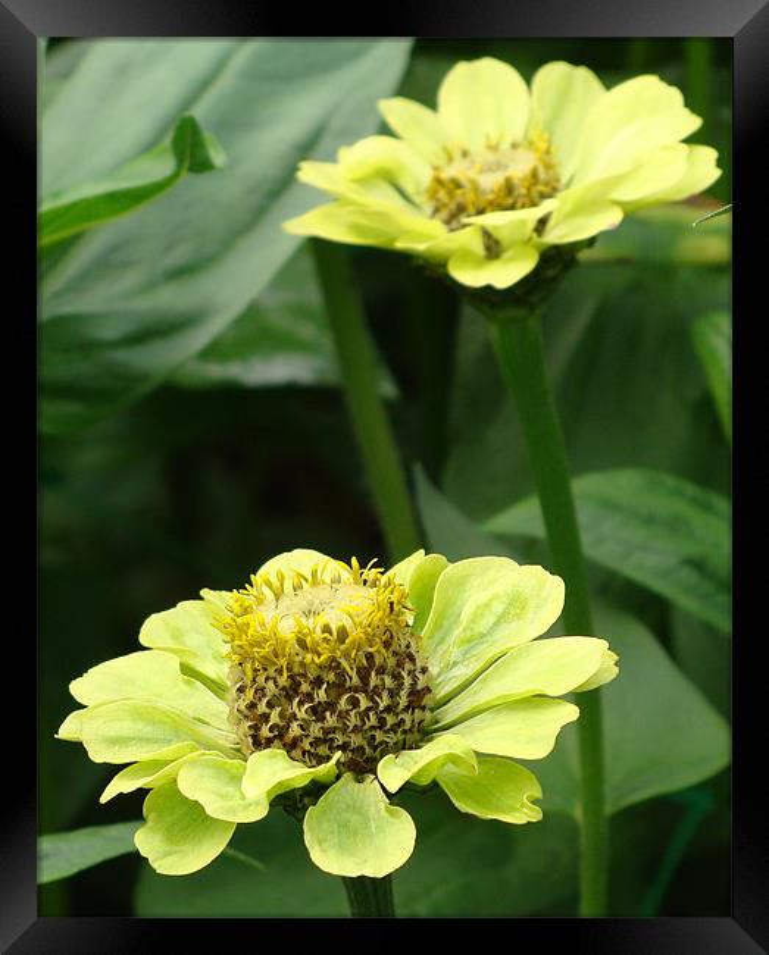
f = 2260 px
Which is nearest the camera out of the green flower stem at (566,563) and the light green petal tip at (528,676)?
The light green petal tip.
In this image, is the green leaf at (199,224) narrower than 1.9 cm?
no
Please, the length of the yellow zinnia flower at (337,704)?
I'd guess 5.7 cm.
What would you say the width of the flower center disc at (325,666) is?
I'd put it at 2.3 cm.
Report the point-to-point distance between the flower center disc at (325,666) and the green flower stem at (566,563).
Around 5.7 cm.
